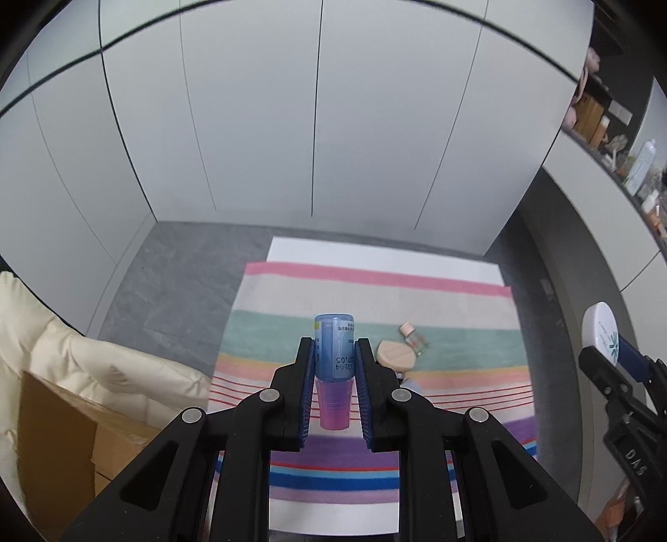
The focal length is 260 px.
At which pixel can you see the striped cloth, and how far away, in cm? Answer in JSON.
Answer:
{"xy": [291, 329], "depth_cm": 42.3}

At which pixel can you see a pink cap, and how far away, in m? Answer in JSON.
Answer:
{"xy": [407, 329], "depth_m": 0.417}

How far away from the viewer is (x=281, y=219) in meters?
1.140

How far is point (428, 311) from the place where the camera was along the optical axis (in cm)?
46.2

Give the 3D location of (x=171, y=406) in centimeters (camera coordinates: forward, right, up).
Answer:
(32.8, -26.4, -20.6)

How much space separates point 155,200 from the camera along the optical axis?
106.3cm

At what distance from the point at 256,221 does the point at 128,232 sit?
682 millimetres

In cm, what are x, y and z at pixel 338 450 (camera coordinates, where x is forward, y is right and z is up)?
(31.8, 1.1, -24.6)

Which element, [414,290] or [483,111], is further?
[483,111]

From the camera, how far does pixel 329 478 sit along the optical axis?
0.292 meters

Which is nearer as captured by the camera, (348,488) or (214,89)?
(348,488)

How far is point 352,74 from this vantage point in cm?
59.4

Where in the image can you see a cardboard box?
(53,450)

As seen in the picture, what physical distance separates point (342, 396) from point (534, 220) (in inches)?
75.81

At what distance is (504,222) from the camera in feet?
3.234

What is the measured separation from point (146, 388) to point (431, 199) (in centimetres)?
109.1

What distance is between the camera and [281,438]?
0.210ft

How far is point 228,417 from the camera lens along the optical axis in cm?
7.1

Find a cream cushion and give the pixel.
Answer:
[63, 359]

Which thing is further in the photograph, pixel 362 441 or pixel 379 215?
pixel 379 215

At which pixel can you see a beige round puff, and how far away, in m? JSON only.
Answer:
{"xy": [394, 354], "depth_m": 0.377}

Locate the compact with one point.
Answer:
(600, 329)

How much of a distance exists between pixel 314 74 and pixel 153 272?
105.9 cm
